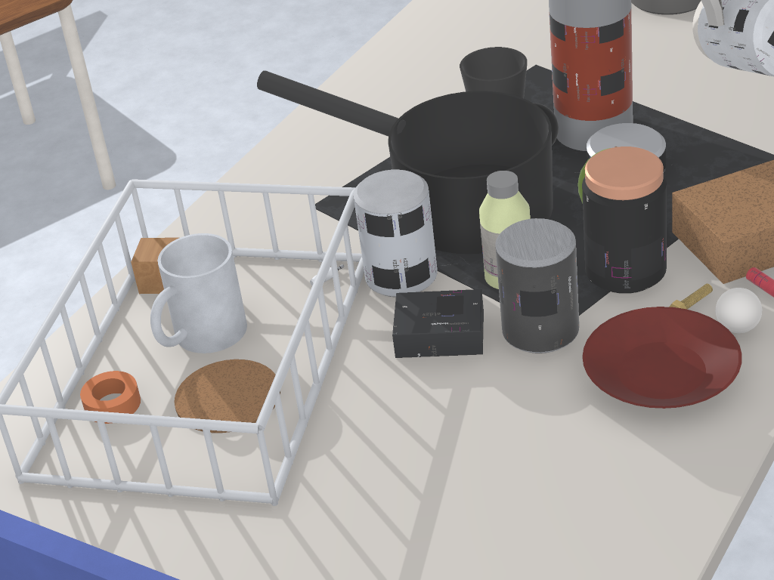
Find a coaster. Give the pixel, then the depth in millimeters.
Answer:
(225, 392), 1508 millimeters

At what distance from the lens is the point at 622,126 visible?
1.744m

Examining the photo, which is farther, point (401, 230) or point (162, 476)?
point (401, 230)

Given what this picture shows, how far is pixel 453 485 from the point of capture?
1.384 metres

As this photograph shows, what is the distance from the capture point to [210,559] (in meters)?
1.345

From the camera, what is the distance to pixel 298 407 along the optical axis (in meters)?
1.448

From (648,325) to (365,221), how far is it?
29.1cm

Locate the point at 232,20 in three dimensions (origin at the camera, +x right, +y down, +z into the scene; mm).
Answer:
(-383, -668, 3954)

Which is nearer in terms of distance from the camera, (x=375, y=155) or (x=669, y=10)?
(x=375, y=155)

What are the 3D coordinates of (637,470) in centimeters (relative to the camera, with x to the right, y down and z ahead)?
(21.6, 15.6, 137.4)

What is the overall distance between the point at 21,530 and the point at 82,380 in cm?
48.3

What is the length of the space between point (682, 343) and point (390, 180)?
0.325 metres

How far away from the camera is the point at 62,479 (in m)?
1.428

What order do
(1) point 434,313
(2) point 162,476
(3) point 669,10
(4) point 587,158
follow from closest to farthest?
(2) point 162,476 < (1) point 434,313 < (4) point 587,158 < (3) point 669,10

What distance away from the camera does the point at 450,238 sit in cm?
163.9

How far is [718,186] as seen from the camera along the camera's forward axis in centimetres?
160.7

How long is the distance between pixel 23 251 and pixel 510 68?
1.684 m

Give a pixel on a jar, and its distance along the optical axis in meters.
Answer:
(624,220), 1.507 meters

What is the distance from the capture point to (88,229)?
10.782 ft
